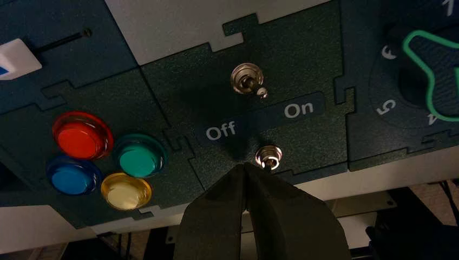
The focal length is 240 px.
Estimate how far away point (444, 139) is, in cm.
14.8
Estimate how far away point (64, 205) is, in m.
0.168
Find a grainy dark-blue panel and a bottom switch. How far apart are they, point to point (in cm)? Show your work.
Grainy dark-blue panel: at (216, 76), depth: about 12.1 cm
Bottom switch: at (268, 157), depth: about 14.4 cm
Gap in the image plane: about 5.4 cm
Depth gap = 14.4 - 12.1 = 2.3 cm
Distance = sqrt(gap in the image plane^2 + depth gap^2) = sqrt(5.4^2 + 2.3^2) = 5.9 cm
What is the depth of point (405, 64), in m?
0.113
